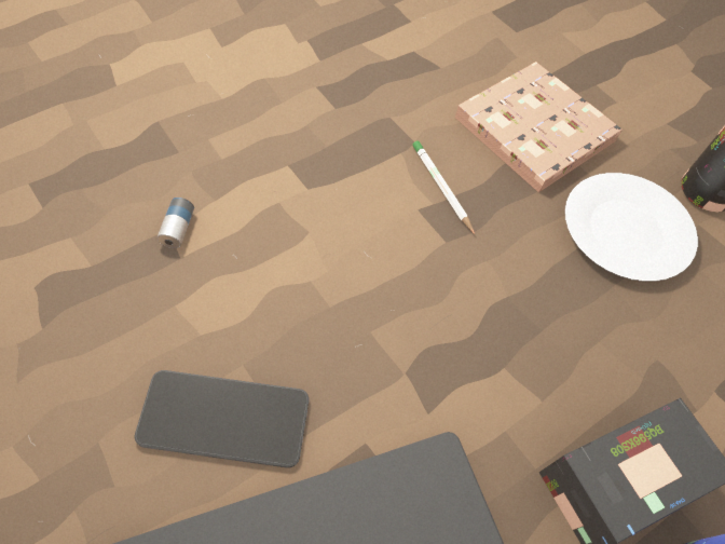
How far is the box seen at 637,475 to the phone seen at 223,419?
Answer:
35.3 cm
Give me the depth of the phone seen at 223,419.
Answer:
54.5 cm
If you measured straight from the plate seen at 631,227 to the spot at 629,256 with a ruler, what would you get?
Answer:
4.1 cm
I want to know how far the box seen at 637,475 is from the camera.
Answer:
49.1 cm
